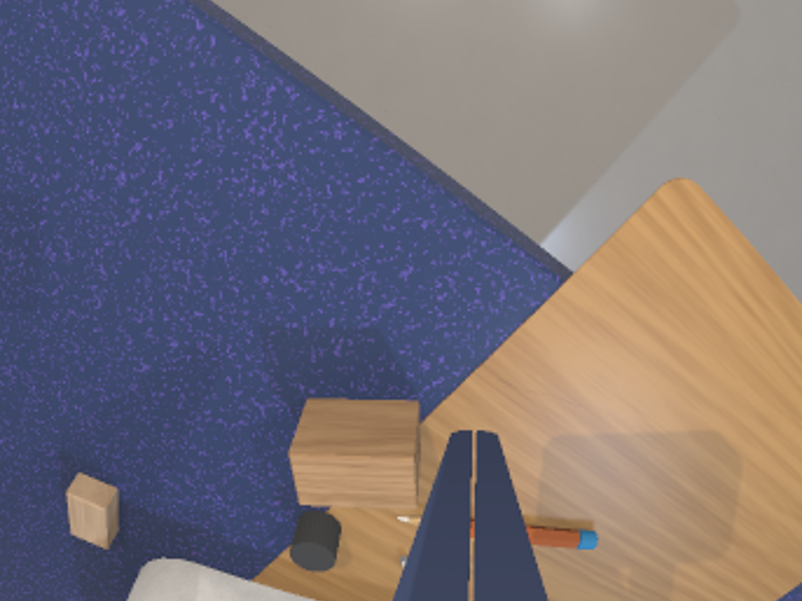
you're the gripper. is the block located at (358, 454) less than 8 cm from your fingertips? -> no
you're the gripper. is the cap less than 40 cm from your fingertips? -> yes
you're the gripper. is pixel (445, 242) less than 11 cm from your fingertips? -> no
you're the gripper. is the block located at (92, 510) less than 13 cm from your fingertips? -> no
